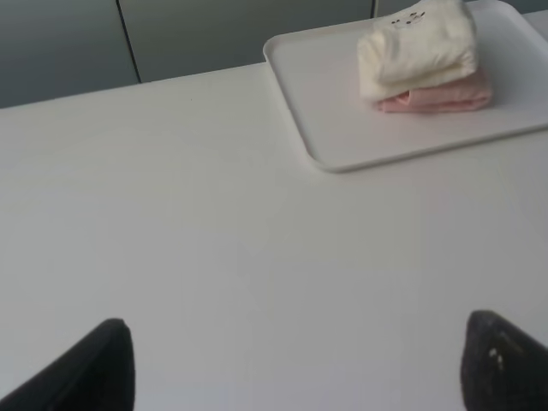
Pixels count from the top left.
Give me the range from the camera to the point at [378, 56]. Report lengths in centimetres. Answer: Around 50.7 cm.
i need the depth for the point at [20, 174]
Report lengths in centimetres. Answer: Around 52.7 cm.
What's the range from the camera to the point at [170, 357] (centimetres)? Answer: Around 40.0 cm.
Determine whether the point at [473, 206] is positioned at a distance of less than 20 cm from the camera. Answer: No.
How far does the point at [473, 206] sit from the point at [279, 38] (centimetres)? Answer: Around 31.5 cm.
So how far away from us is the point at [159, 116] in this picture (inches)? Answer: Around 22.8 in.
